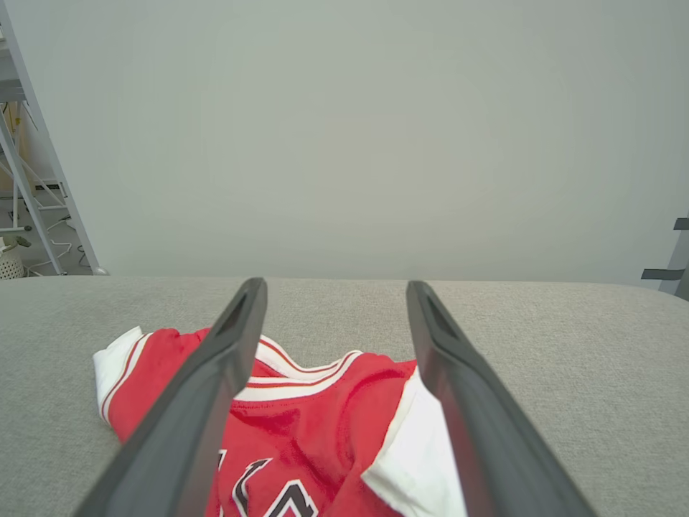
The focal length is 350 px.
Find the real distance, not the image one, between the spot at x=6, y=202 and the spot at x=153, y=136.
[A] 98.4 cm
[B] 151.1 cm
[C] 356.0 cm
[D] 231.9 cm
[D]
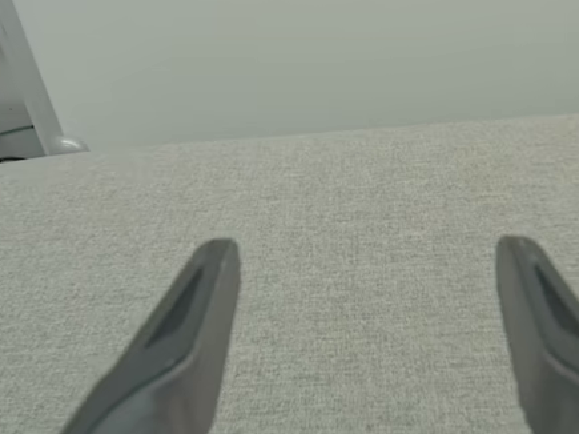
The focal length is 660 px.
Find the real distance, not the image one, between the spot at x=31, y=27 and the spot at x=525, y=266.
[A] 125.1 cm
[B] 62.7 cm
[B]
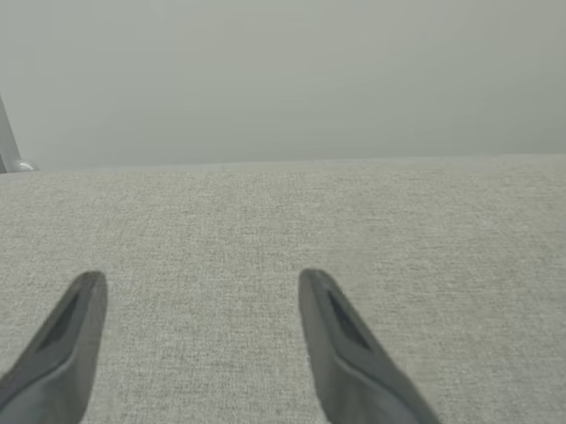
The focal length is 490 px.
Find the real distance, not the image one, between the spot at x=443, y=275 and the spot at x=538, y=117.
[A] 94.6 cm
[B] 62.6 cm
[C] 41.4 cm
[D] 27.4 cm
[C]
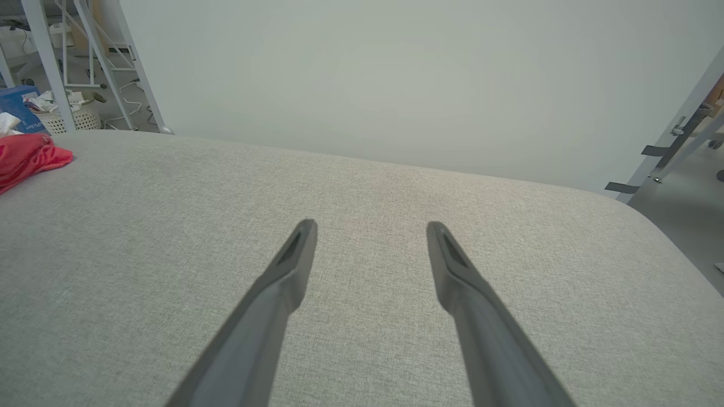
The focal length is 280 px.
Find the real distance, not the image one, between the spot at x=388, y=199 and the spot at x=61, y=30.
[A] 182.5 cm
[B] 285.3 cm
[B]
